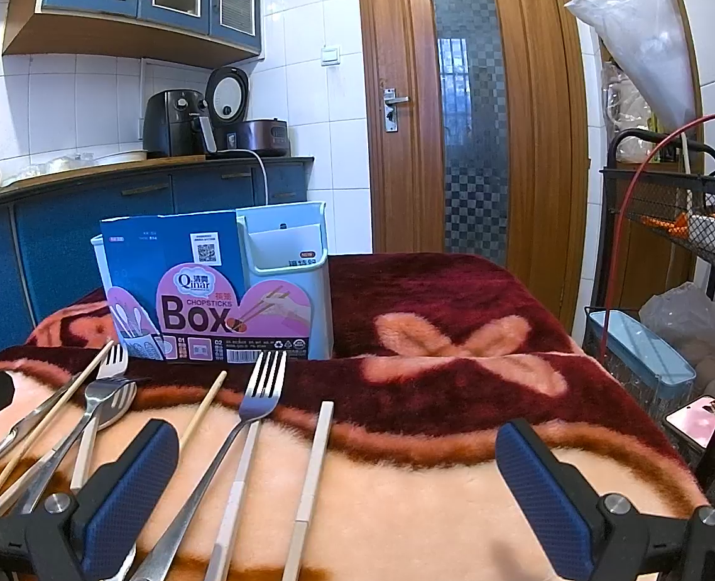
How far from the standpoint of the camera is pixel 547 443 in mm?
175

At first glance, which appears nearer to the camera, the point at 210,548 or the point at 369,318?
the point at 210,548

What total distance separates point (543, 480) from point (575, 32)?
163.6 cm

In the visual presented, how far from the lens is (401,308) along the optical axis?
0.368 metres

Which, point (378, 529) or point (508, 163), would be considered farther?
point (508, 163)

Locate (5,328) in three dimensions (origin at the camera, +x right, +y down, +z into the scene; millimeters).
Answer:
(-694, 64, 521)

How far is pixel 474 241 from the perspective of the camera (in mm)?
1474

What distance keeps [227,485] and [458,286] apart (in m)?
0.336

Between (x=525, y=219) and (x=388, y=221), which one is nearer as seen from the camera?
(x=525, y=219)

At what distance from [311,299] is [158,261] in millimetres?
115

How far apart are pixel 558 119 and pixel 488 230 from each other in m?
0.531

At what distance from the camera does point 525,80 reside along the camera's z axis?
1.203 m

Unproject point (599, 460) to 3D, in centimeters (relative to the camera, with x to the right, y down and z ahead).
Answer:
(12.7, 8.5, 15.6)

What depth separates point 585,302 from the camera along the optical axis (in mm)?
1362

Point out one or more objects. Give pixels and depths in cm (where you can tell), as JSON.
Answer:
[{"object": "wooden door", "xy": [460, 96], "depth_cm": 131.2}, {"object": "light blue utensil holder", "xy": [283, 271], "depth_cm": 26.0}, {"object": "black wire cart", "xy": [711, 254]}, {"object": "steel fork", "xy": [259, 402], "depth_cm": 21.5}, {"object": "blanket-covered table", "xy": [429, 504], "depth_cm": 14.6}]

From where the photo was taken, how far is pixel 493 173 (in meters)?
1.367

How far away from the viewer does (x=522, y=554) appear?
0.372 ft

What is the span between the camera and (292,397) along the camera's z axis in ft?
0.760
